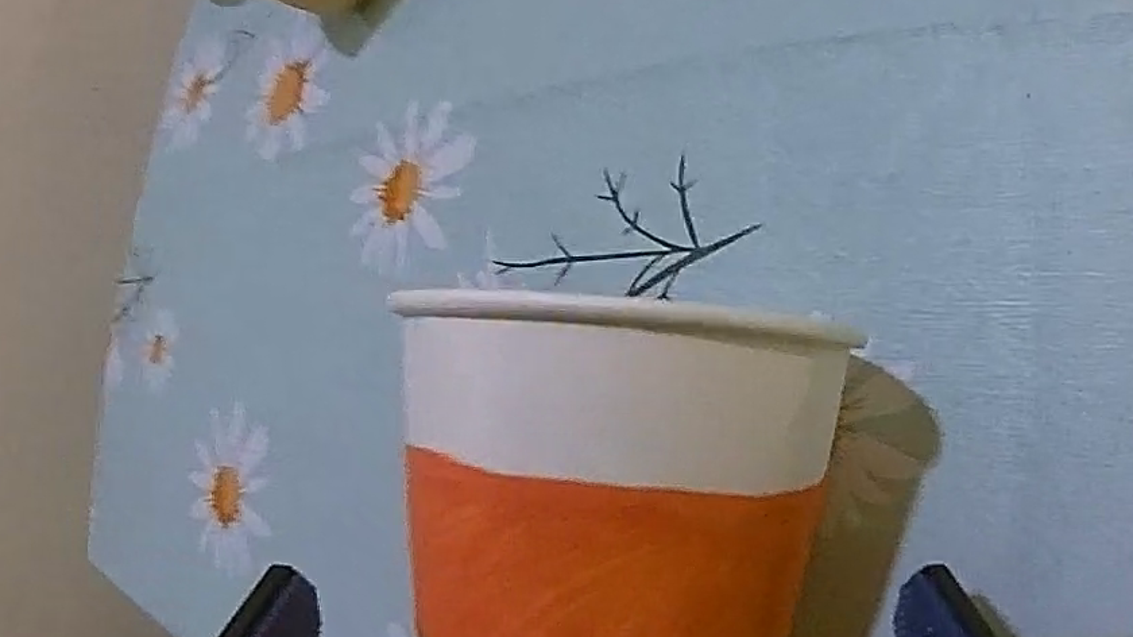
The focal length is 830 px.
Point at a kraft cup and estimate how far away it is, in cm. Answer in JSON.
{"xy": [611, 468], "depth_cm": 9.8}
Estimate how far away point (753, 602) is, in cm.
10.7
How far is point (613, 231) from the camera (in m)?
0.183
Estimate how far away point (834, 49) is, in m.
0.154
